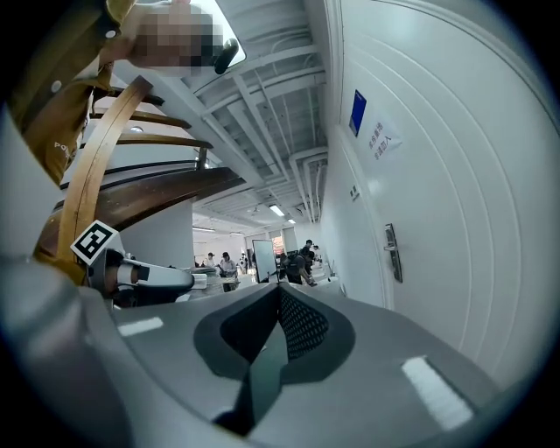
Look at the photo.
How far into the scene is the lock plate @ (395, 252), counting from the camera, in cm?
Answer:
58.0
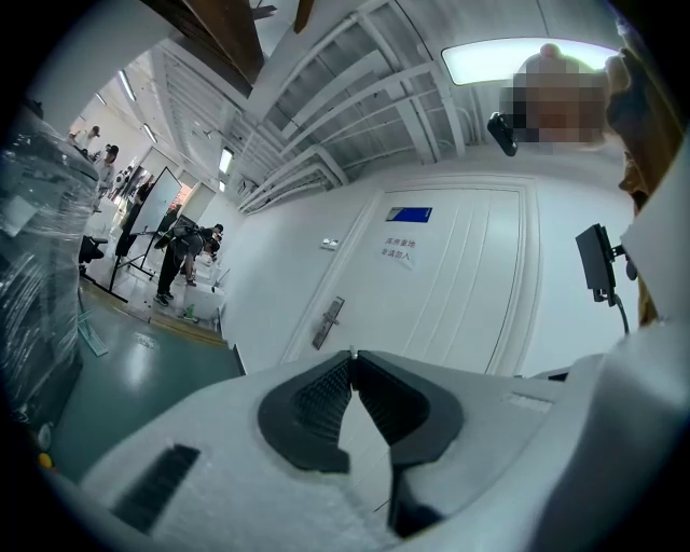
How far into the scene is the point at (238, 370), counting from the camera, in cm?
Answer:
139.3
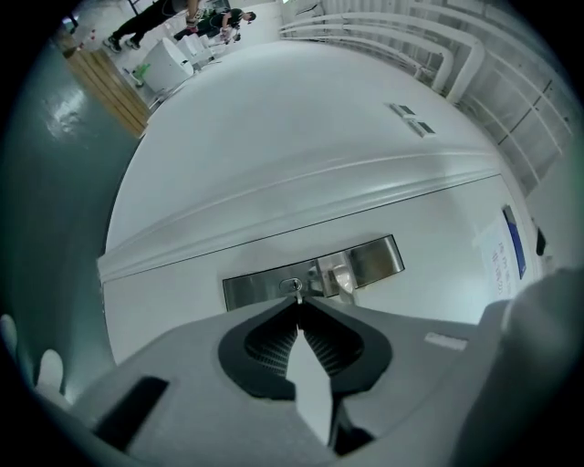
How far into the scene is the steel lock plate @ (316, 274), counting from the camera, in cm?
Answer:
21.2
